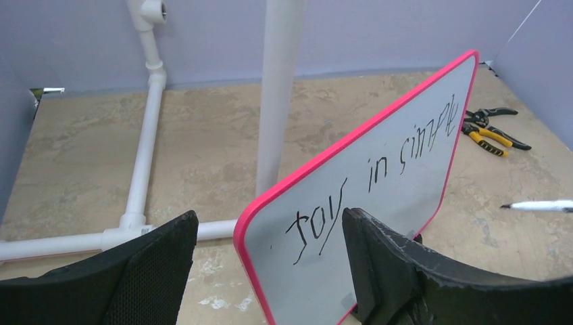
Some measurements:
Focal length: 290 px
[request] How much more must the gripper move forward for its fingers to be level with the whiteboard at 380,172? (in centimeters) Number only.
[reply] 10.1
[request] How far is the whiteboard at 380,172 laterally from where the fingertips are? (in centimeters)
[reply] 9.5 to the right
